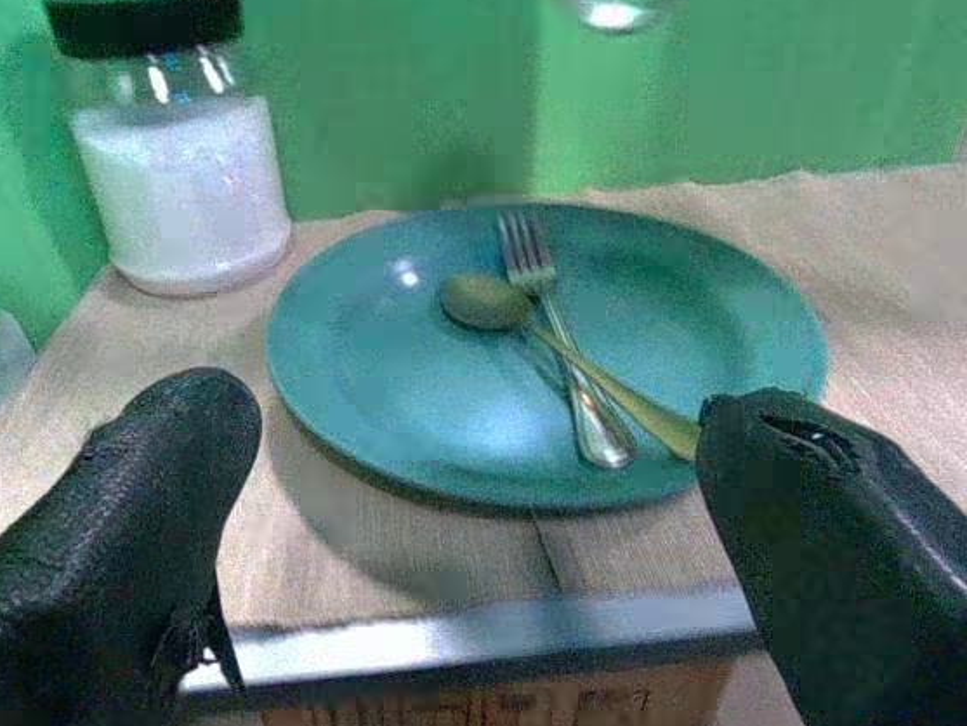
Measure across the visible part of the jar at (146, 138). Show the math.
Real size ≈ 9.7 cm
Opposite edges: (81, 152), (268, 113)
Size in pixels = √((268 − 81)² + (152 − 113)²) = 191 px
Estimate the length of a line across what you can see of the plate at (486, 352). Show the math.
Real size ≈ 21.5 cm
Opposite edges: (266, 337), (823, 375)
Size in pixels = √((823 − 266)² + (375 − 337)²) = 558 px
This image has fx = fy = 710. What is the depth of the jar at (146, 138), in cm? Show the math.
Depth = focal length × real size / size in pixels = 710 × 9.7 / 191 = 36.1 cm
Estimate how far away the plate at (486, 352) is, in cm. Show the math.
Depth = focal length × real size / size in pixels = 710 × 21.5 / 558 = 27.4 cm
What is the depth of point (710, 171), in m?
0.479
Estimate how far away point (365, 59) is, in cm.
42.3
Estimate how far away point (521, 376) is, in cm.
29.4
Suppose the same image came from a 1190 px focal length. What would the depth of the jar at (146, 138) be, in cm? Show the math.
Depth = focal length × real size / size in pixels = 1190 × 9.7 / 191 = 60.4 cm
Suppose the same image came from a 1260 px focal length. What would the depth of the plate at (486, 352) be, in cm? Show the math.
Depth = focal length × real size / size in pixels = 1260 × 21.5 / 558 = 48.5 cm
